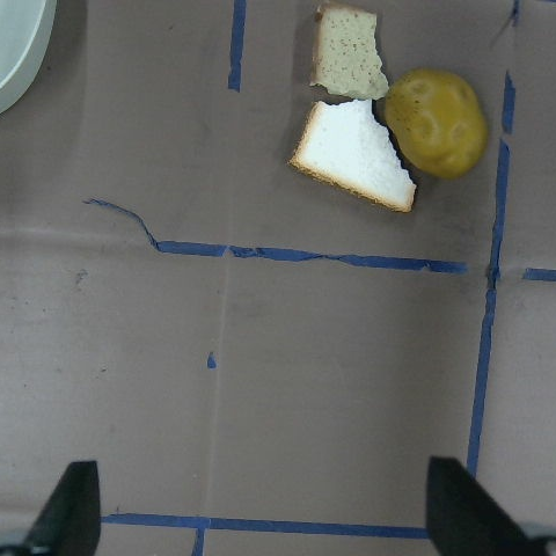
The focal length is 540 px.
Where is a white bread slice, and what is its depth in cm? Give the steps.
Pixel: (346, 151)
Opposite edges: (348, 189), (376, 121)
Span in pixels = √((376 - 348)² + (189 - 121)²) = 74 px
Real span ≈ 6.0 cm
Depth = focal length × real span / span in pixels = 540 × 6.0 / 74 = 43.8 cm
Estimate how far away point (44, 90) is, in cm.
44.5
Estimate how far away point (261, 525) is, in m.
0.47
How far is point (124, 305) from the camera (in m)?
0.46
